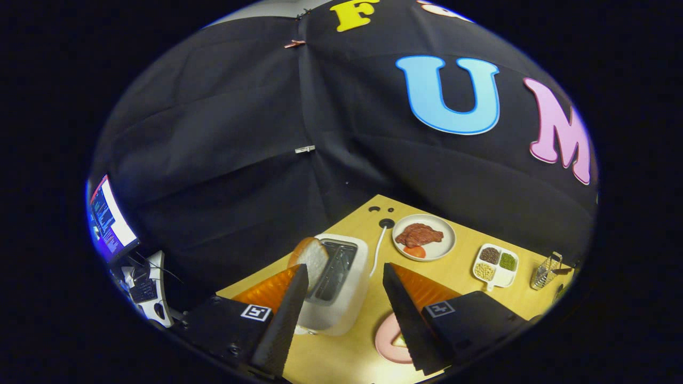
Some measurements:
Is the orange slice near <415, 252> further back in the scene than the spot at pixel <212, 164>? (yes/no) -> No.
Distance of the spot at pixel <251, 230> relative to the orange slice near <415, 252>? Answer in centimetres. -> 68.5 cm.
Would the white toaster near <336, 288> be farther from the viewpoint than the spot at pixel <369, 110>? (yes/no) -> No.
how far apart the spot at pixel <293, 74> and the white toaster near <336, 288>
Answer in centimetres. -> 96.1 cm.
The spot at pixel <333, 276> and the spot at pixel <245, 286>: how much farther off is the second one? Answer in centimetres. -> 12.3 cm.
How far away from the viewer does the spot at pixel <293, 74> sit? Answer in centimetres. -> 61.3 cm.
